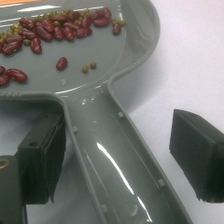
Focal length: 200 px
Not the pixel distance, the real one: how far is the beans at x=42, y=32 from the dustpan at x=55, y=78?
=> 2.0 in
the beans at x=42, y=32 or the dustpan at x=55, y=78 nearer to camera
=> the dustpan
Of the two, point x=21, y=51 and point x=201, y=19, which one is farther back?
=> point x=201, y=19
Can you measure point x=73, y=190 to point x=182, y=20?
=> 7.9 in
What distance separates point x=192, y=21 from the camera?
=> 8.5 in
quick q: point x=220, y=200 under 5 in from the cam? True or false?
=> true
